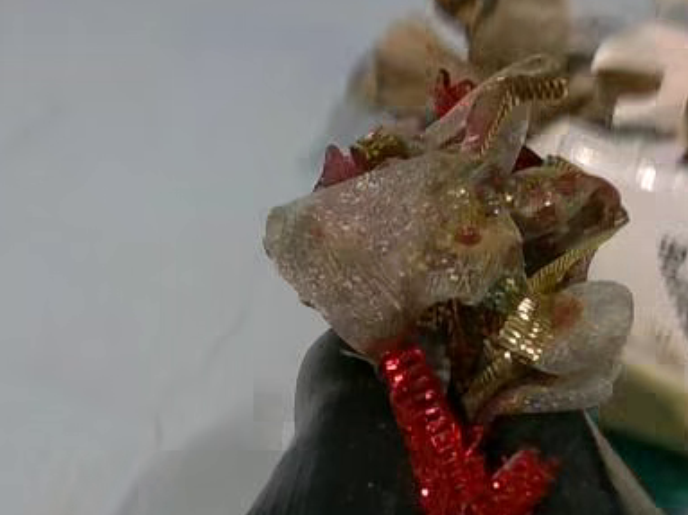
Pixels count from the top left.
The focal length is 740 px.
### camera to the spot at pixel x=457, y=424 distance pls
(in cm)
6.7 centimetres

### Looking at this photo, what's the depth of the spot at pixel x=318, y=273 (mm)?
77 millimetres

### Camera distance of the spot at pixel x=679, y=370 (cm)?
13.0 centimetres

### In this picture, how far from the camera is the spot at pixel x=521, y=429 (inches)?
2.7 inches

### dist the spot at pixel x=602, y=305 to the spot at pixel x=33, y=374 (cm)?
13.7 centimetres

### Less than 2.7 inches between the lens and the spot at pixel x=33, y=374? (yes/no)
no

